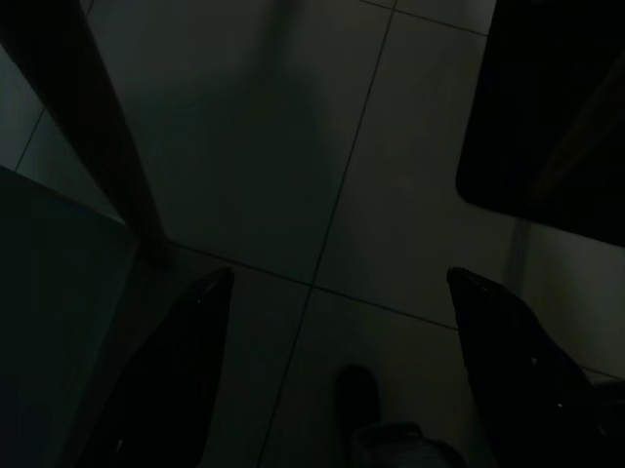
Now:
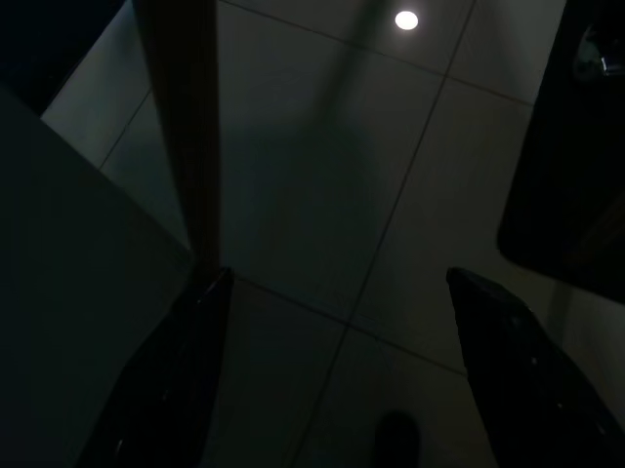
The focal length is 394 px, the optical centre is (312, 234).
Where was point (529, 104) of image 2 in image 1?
[483, 34]
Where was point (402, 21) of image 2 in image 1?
out of view
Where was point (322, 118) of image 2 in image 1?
[265, 68]
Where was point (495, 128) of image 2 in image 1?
[449, 63]
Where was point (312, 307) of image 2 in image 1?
[273, 273]
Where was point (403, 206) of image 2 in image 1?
[358, 156]
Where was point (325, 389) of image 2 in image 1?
[293, 353]
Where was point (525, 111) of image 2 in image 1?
[480, 42]
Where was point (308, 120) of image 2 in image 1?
[249, 72]
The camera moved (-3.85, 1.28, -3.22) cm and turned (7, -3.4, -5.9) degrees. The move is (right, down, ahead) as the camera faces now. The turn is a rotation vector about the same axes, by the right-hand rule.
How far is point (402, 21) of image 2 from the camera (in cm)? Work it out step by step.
Match in image 1: out of view, so can't triangulate
Estimated depth ≈ 89.2 cm
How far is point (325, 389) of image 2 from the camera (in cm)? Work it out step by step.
Match in image 1: (293, 353)
Lens distortion: small
With the camera's turn undone = (293, 353) rotated by (-7, 3.4, 5.9) degrees = (301, 406)
Disparity in x = 301 - 325 = -24 px
Pixels from centre = 301 - 312 = -11 px
Depth = (focal length · move right - pixels from centre · move ahead) / disparity = (394 · (-3.85) - (-11) · (-3.22)) / (-24) = (-1516.9 - 35.42) / (-24) = -1552.32 / (-24) = 64.7 cm
